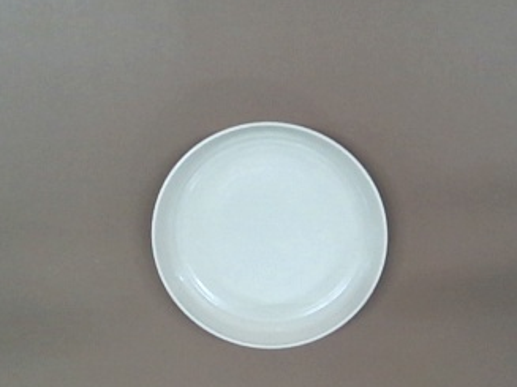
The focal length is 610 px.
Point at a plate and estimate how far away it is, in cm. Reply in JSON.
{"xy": [267, 231], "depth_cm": 53.4}
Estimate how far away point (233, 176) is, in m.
0.519
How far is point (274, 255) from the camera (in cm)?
54.0
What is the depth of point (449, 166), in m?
0.522
